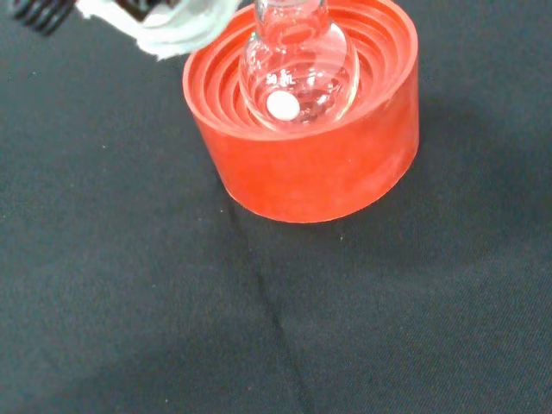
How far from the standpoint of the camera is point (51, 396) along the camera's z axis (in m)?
0.199

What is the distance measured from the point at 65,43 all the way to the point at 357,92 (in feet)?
0.725

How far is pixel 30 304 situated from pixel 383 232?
0.496ft

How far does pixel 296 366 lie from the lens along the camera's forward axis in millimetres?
187

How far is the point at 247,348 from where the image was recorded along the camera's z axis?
0.638ft

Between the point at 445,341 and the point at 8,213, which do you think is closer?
the point at 445,341

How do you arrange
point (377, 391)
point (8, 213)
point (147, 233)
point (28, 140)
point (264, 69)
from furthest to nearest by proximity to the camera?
point (28, 140)
point (8, 213)
point (147, 233)
point (264, 69)
point (377, 391)

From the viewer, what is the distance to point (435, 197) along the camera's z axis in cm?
21.7

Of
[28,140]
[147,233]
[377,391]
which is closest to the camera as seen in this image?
[377,391]

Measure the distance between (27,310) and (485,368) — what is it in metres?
0.181

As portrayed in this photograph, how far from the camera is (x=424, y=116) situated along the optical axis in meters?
0.245

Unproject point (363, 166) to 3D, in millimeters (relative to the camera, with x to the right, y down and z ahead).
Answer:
(33, -16, 202)

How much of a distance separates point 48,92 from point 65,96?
0.046 feet

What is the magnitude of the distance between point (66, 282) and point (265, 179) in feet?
0.327

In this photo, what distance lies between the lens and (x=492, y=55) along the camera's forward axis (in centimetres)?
25.9

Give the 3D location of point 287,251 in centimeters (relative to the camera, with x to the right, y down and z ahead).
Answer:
(0.4, 1.8, 21.6)

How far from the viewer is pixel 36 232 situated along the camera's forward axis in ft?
0.820

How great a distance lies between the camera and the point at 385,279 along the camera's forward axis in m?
0.200

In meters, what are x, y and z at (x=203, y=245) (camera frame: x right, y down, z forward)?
(-0.032, 0.016, 0.226)

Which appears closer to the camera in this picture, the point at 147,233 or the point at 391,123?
the point at 391,123

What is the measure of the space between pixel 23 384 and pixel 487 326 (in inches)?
6.81

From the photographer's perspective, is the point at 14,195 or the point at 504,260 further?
the point at 14,195

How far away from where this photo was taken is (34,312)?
223 millimetres
